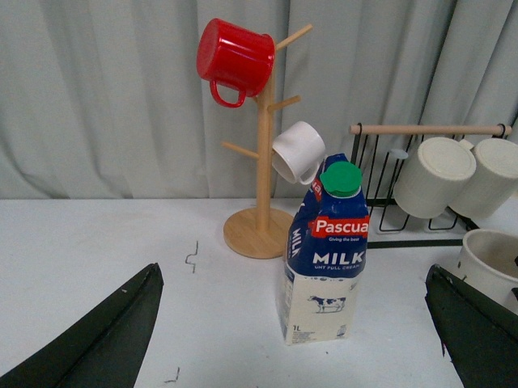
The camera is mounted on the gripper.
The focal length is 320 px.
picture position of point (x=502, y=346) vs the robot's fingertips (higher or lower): Lower
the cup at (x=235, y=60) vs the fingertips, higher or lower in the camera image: Higher
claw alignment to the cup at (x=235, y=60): Left 0.03 m; up 0.03 m
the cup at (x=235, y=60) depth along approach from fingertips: 0.30 m
